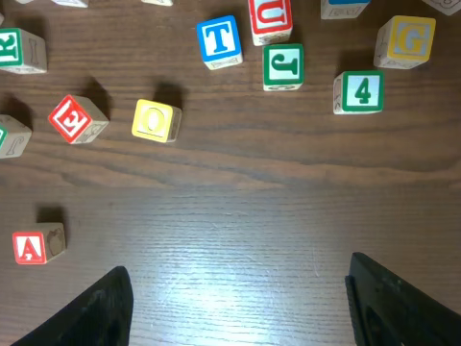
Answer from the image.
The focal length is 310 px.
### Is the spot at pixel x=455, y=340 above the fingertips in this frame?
no

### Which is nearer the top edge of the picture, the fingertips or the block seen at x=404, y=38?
the block seen at x=404, y=38

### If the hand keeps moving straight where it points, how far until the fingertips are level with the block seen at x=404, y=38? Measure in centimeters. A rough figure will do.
17 centimeters

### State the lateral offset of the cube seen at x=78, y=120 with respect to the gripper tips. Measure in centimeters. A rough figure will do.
13 centimeters left

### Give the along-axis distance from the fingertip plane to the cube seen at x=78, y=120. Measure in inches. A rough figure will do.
7 inches

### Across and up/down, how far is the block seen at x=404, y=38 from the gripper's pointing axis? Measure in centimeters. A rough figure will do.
13 centimeters right, 7 centimeters up

